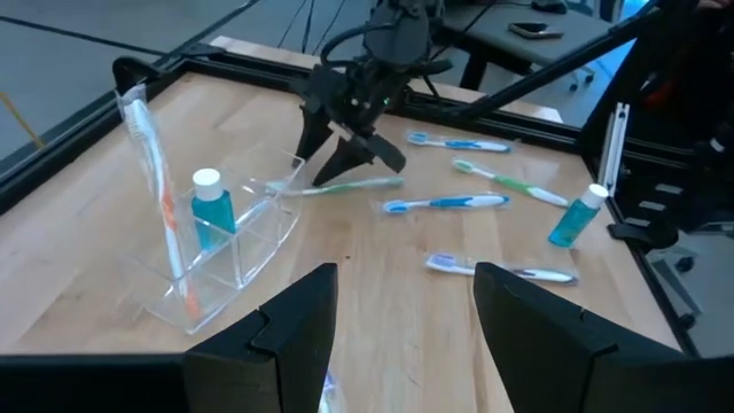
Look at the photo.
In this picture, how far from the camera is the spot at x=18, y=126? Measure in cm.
173.6
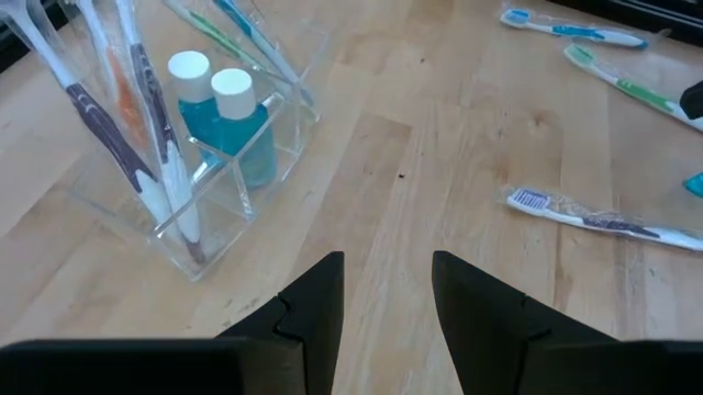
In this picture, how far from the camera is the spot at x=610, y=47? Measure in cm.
40.9
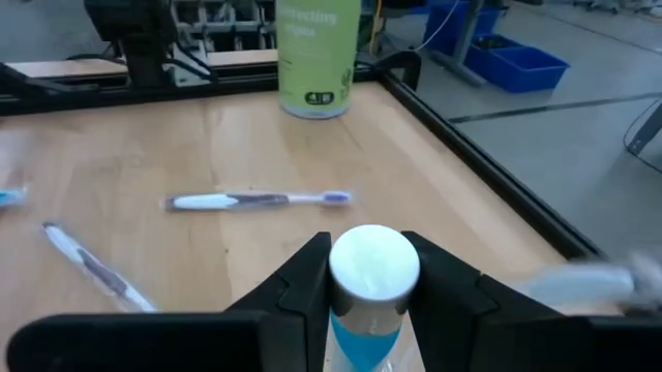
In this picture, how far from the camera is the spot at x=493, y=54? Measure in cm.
267.0
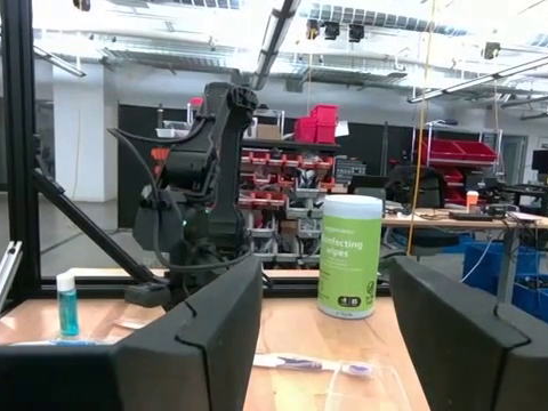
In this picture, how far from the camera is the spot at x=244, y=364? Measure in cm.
8.5
